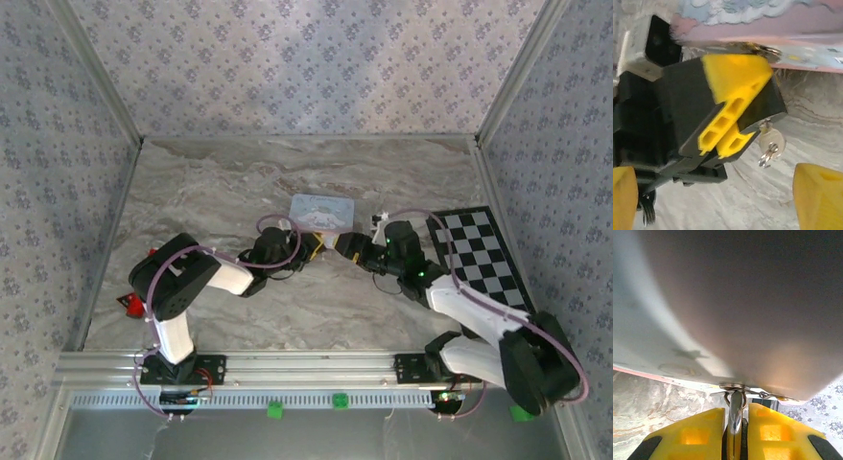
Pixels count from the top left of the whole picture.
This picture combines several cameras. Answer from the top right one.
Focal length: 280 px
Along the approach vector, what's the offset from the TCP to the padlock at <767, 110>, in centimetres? 7 centimetres.
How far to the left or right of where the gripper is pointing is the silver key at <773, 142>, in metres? Right 0.03 metres.
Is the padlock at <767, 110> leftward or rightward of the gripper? Right.
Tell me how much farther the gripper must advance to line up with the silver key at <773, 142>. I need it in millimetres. 55 millimetres.
